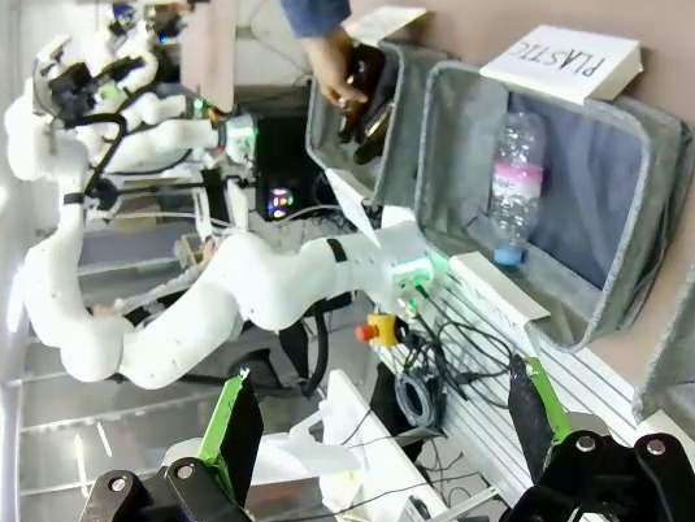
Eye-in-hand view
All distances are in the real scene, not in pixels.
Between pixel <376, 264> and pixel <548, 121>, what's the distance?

around 40.9 centimeters

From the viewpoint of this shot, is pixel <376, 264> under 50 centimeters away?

no

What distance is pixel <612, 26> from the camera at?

around 36.0 centimeters

